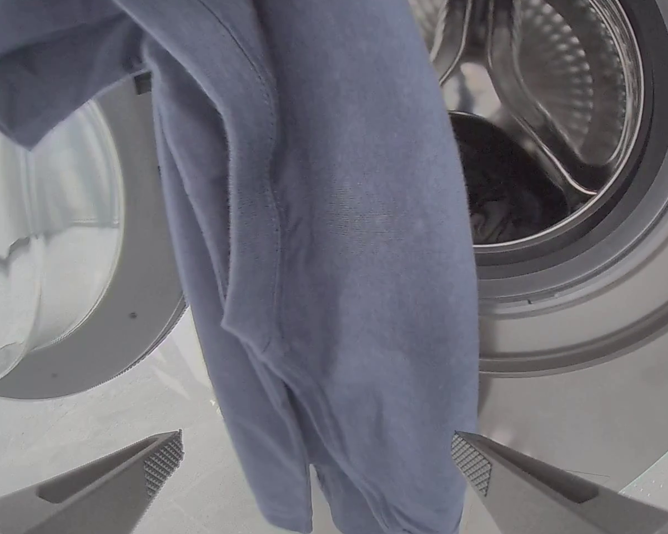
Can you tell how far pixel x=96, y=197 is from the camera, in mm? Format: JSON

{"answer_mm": 185}

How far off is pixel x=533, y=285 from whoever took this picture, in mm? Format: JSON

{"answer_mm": 183}

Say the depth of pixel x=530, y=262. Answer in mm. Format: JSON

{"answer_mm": 212}

